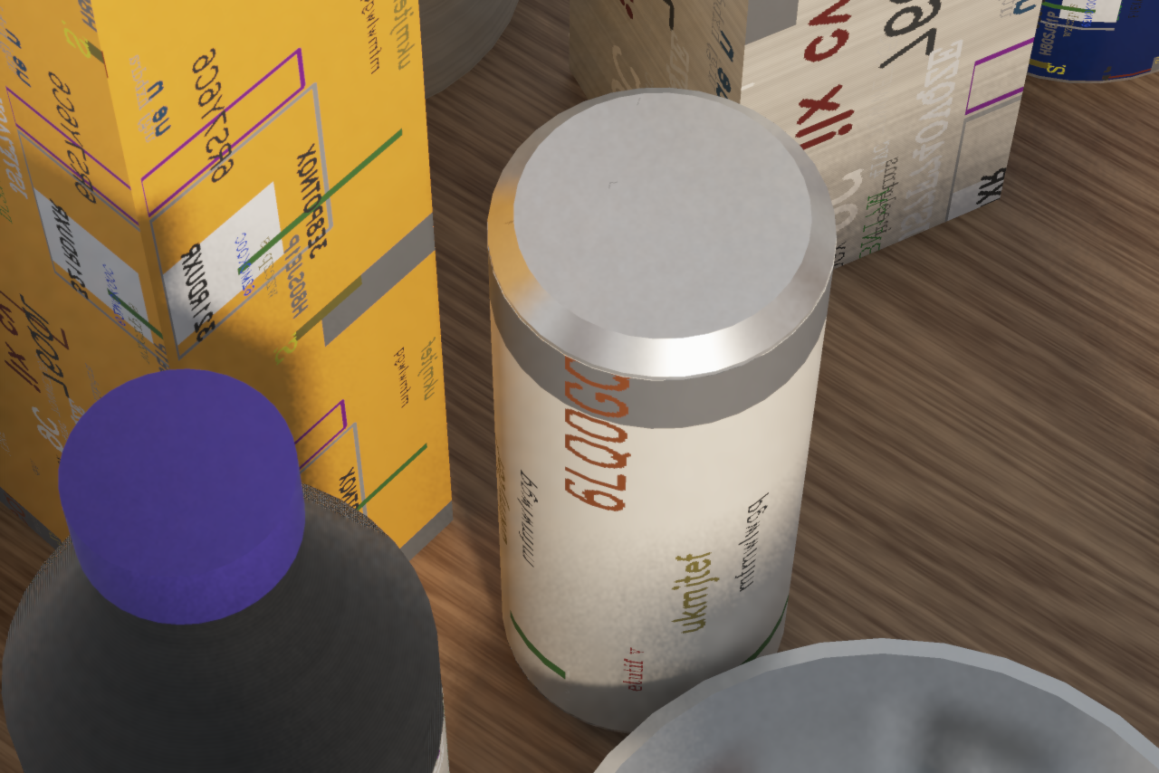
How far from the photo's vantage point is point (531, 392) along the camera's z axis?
0.469 m

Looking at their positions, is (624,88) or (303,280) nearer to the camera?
(303,280)

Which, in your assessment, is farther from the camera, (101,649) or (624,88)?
(624,88)

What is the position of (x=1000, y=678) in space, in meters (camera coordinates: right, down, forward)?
(0.074, 0.051, 0.533)

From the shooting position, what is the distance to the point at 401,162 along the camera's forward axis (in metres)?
0.474

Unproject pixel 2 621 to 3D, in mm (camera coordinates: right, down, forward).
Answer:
(-109, 44, 572)

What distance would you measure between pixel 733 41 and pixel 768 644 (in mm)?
109

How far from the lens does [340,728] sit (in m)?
0.409

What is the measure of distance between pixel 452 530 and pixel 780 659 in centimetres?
7.9

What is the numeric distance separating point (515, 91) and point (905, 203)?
88 mm

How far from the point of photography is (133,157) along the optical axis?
1.349ft

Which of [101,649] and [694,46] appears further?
[694,46]

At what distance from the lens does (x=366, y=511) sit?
0.547 m

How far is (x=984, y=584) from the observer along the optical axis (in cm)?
57.7

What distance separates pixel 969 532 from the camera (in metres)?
0.582

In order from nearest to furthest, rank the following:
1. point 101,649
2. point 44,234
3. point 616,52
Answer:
point 101,649, point 44,234, point 616,52

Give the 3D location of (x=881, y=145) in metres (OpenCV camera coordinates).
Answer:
(0.058, -0.046, 0.581)

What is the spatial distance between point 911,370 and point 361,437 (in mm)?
128

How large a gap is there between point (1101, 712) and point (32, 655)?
202mm

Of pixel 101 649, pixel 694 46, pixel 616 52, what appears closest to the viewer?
pixel 101 649

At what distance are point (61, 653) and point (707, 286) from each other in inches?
4.38

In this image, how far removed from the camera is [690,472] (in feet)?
1.553

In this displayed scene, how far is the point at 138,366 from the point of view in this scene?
0.466 metres
